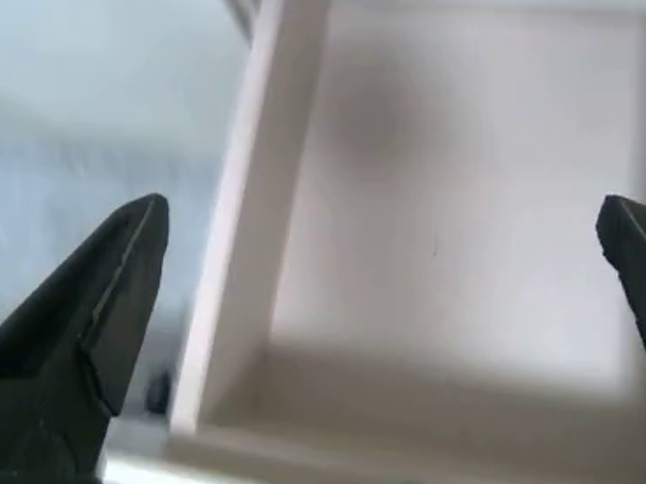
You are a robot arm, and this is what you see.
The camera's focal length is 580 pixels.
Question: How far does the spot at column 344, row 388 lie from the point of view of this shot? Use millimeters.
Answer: 500 mm

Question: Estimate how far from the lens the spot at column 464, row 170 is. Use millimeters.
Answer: 526 mm

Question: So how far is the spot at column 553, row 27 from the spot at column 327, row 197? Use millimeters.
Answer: 279 mm

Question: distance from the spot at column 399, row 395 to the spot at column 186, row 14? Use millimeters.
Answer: 357 mm

